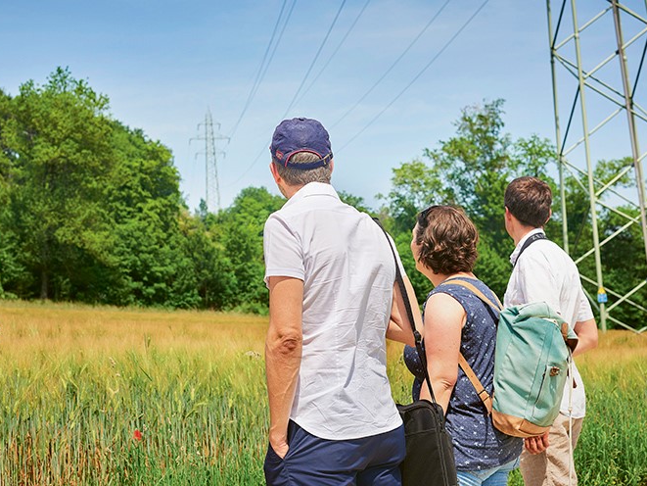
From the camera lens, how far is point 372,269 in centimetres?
224

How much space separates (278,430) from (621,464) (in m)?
4.41

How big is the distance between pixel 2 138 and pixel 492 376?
5004 centimetres

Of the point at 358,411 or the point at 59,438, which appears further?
the point at 59,438

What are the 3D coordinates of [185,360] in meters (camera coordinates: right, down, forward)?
(-1.27, 1.08, 6.77)

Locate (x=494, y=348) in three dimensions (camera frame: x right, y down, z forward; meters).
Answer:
(0.63, 0.39, 2.74)

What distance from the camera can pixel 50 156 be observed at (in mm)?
39703

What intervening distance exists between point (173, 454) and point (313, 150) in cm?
302

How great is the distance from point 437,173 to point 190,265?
15.8 metres

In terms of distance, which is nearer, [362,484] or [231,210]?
[362,484]

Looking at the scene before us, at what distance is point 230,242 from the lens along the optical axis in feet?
160

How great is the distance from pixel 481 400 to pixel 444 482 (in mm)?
443

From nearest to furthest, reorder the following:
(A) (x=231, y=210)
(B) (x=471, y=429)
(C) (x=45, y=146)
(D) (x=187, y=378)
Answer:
(B) (x=471, y=429) < (D) (x=187, y=378) < (C) (x=45, y=146) < (A) (x=231, y=210)

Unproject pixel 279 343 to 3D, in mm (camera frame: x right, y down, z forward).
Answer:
(-125, 284, 2084)

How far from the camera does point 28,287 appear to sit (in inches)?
1668

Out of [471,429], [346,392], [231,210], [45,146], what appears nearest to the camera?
[346,392]

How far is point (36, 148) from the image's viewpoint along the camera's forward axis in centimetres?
3951

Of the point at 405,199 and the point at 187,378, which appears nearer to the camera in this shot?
the point at 187,378

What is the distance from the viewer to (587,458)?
18.4 feet

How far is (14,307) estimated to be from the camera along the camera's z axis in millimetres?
28428

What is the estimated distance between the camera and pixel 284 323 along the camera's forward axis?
6.81ft

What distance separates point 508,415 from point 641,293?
132 feet

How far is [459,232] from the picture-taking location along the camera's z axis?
2781 mm
